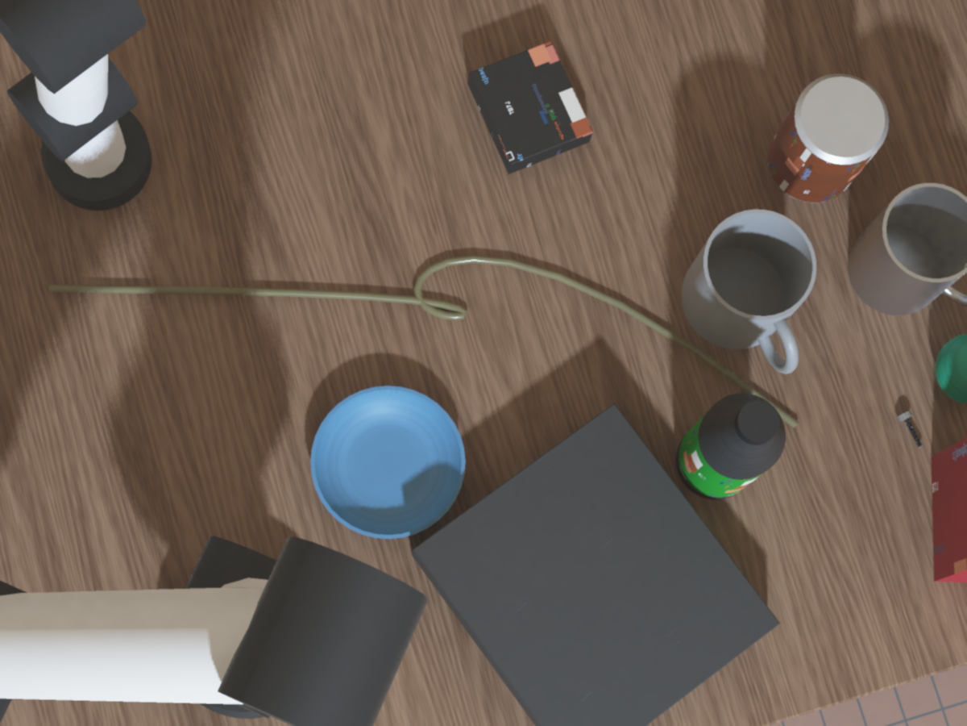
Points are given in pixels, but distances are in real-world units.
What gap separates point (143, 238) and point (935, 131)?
0.661 meters

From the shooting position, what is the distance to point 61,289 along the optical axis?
1.531 m

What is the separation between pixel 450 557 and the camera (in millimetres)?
1467

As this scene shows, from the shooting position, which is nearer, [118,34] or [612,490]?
[118,34]

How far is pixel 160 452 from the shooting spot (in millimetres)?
1515

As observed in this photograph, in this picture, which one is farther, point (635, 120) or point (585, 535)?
point (635, 120)

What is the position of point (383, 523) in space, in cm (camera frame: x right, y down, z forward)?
(-7.8, 12.5, 150.4)

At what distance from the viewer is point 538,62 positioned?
61.99 inches

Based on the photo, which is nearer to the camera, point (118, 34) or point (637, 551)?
point (118, 34)

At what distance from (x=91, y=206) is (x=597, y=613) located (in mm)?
514

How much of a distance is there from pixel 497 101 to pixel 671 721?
20.19 inches

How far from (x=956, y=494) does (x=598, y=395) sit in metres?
0.289

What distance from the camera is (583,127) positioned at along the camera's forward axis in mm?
1565

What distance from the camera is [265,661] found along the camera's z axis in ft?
3.621

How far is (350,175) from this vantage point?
61.92 inches

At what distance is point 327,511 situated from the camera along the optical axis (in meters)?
1.514

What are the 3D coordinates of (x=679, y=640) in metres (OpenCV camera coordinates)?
(0.149, 0.210, 1.464)
